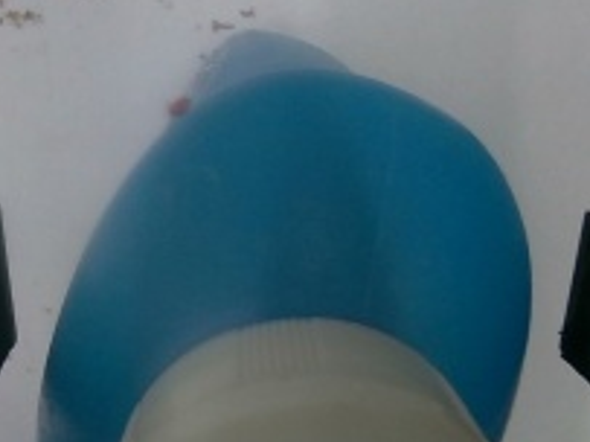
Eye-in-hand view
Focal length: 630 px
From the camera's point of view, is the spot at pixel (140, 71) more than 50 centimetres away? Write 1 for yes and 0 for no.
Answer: 0
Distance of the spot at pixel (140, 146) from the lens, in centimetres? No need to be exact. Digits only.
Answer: 23
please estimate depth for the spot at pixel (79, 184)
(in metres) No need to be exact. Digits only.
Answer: 0.23
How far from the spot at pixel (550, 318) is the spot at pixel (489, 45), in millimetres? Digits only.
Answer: 113
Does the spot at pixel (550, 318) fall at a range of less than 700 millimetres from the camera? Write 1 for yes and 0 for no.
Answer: 1
